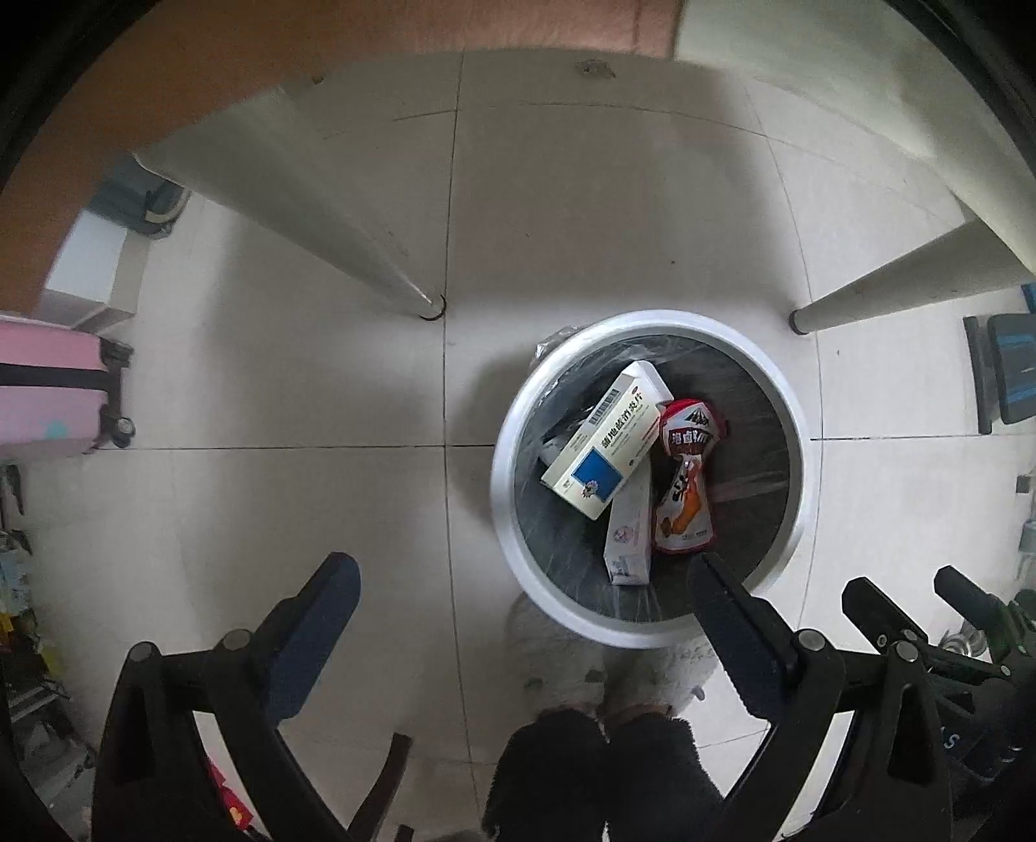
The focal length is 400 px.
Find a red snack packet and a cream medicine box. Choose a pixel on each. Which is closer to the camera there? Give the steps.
Red snack packet: at (687, 480), depth ≈ 36.9 cm
Cream medicine box: at (606, 441), depth ≈ 32.7 cm
Compare the depths: 32.7 < 36.9
Closer: cream medicine box
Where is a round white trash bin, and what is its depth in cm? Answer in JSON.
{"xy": [512, 519], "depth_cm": 26.4}
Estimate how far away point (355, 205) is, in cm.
23.9
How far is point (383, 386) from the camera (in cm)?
52.2
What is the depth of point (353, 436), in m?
0.525
